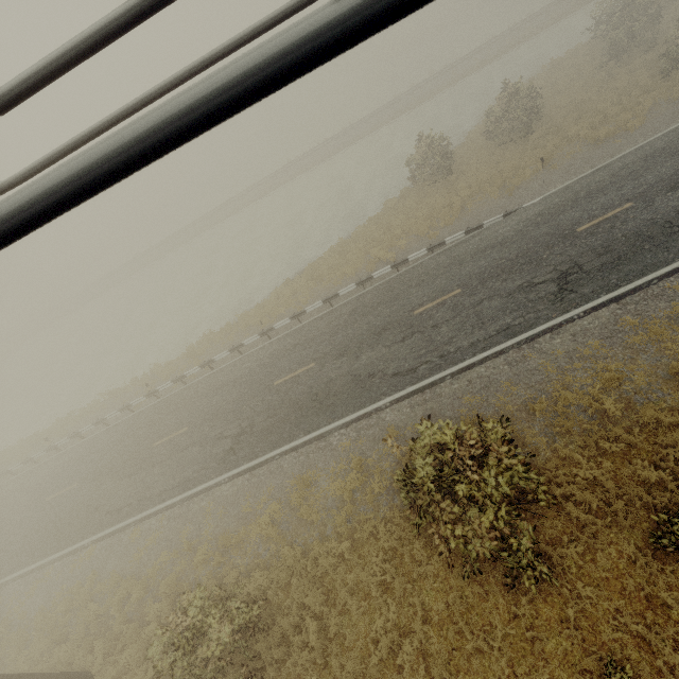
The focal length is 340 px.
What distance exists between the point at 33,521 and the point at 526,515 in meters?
23.5

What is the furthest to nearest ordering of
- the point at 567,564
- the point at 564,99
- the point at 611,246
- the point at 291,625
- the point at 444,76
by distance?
1. the point at 444,76
2. the point at 564,99
3. the point at 611,246
4. the point at 291,625
5. the point at 567,564

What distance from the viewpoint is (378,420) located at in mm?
12711

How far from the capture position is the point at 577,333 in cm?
1142

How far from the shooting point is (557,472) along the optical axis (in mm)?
8992

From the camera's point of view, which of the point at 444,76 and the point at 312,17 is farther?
the point at 444,76

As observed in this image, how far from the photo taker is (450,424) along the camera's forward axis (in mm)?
8531

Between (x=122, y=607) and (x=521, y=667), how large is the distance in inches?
521

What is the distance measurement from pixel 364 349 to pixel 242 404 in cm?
656

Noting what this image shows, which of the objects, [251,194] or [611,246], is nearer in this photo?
[611,246]

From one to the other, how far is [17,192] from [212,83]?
0.50 m

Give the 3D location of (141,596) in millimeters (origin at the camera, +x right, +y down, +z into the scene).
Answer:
(-7139, 9283, 12250)

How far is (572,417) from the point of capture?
985 cm

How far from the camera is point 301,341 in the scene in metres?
17.8

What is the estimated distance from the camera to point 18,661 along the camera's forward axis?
40.3ft

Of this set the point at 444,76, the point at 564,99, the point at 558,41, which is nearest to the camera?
the point at 564,99

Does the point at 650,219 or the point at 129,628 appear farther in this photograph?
the point at 650,219

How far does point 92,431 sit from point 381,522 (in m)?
20.8

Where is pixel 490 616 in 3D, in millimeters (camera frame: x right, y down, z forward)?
(3557, 6528, 7988)

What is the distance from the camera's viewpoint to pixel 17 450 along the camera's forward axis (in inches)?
989
